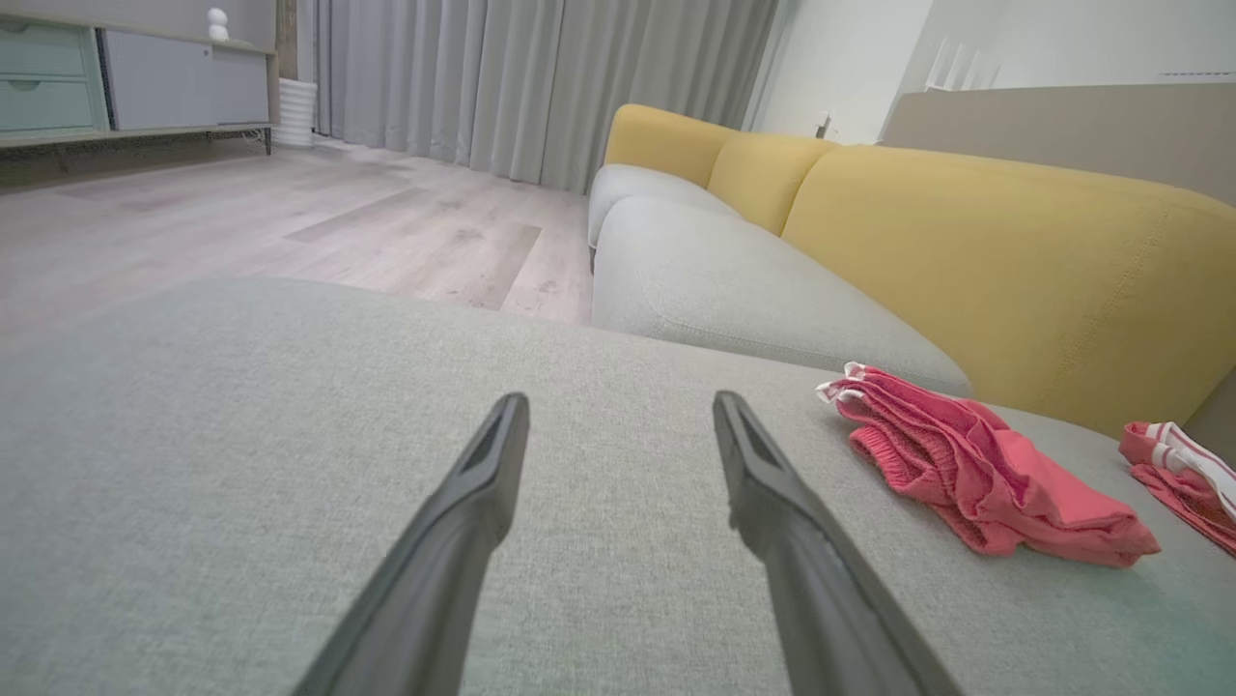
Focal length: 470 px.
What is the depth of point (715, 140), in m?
2.493
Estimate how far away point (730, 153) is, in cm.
231.8
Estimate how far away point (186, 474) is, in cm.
20.3
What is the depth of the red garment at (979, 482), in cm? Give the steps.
Real size ≈ 6.8 cm
Edge pixels: (950, 525), (1015, 432)
Size in pixels = sqrt((1015 - 950)^2 + (525 - 432)^2) = 113 px
Depth = focal length * real size / size in pixels = 470 * 6.8 / 113 = 28.3 cm
